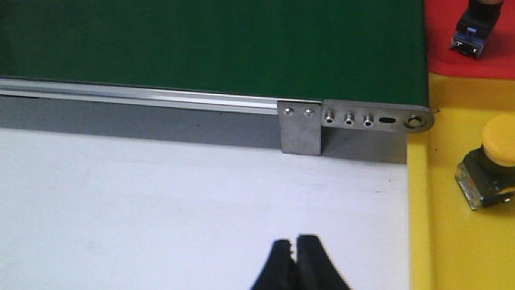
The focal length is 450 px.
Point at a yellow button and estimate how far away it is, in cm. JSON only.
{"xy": [511, 139], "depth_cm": 29.5}
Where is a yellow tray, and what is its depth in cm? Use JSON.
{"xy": [499, 272], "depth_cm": 32.4}
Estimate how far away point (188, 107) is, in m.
0.350
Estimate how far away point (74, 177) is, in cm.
38.5
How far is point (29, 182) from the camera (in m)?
0.384
